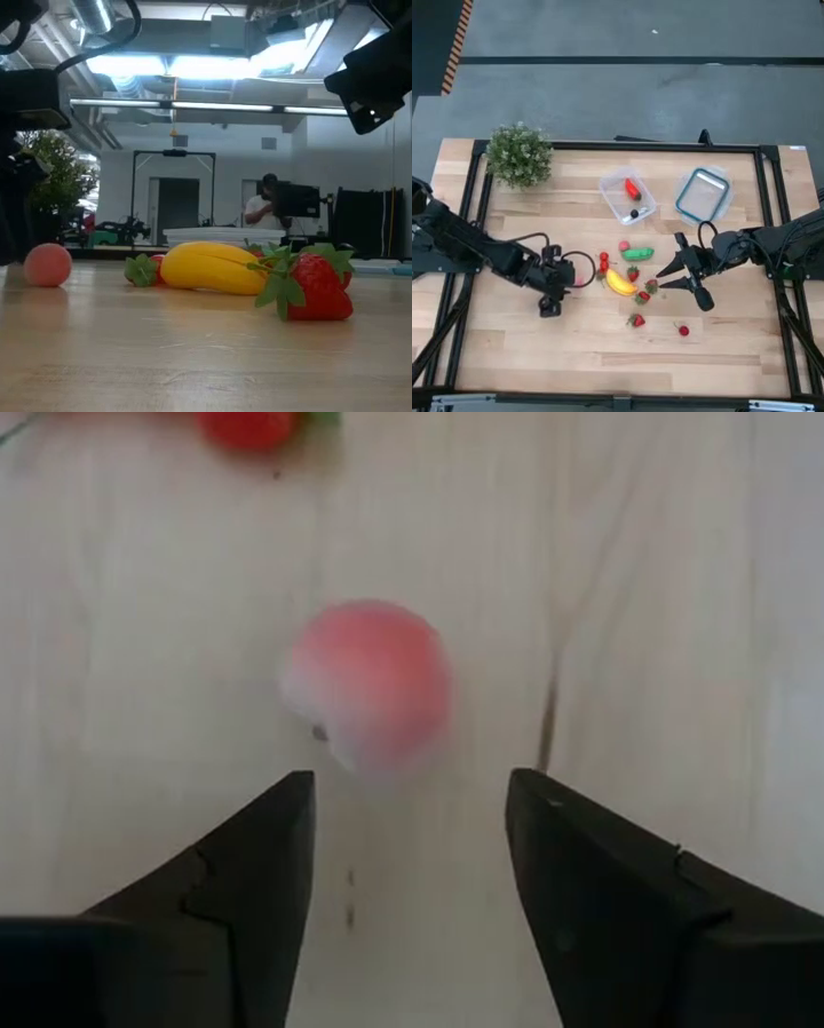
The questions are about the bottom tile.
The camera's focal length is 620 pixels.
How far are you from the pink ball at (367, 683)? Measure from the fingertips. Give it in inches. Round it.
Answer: 1
